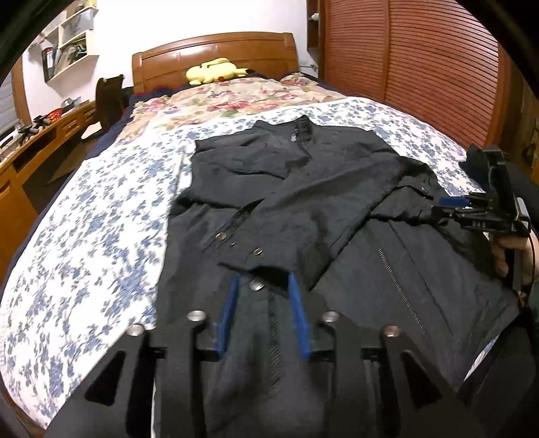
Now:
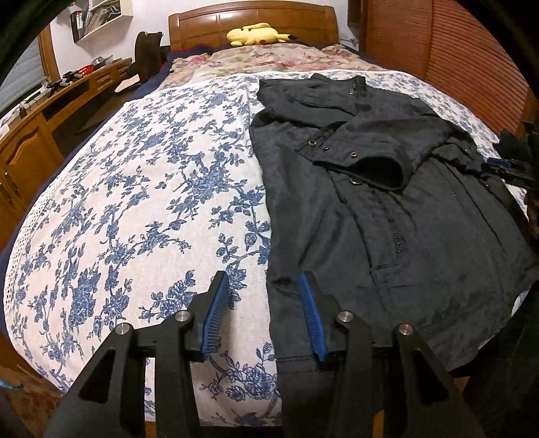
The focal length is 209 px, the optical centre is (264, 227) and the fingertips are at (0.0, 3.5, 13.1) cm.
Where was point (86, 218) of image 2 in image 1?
[48, 305]
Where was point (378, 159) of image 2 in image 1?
[270, 269]
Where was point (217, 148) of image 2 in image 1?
[139, 243]
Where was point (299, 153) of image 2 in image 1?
[205, 252]
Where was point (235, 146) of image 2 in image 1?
[154, 240]
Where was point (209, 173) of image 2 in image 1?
[132, 272]
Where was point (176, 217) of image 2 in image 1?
[106, 321]
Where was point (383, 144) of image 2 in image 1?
[292, 233]
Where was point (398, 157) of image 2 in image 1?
[295, 262]
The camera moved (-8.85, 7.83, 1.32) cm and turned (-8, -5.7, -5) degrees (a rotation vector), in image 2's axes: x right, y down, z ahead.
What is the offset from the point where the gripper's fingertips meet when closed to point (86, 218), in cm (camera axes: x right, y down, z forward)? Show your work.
Same point in image 1: (48, 305)
Lens distortion: too large to triangulate
Estimated depth ~ 19.5 cm
Right of the camera ~ -23.0 cm
Down from the camera ~ -1.2 cm
From the fingertips = (right, down, depth) - fingertips = (-23.0, -1.2, 19.5) - (0.0, 3.5, 13.1) = (-23.0, -4.7, 6.4) cm
Would the fingertips close on that exact spot? no
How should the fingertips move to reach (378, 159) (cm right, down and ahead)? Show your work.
Same point in image 1: (270, 269)
Lens distortion: too large to triangulate
Estimated depth ~ 19.0 cm
Right of the camera ~ 12.2 cm
Down from the camera ~ -7.3 cm
From the fingertips = (right, down, depth) - fingertips = (12.2, -7.3, 19.0) - (0.0, 3.5, 13.1) = (12.2, -10.8, 5.9) cm
Would the fingertips close on that exact spot? no
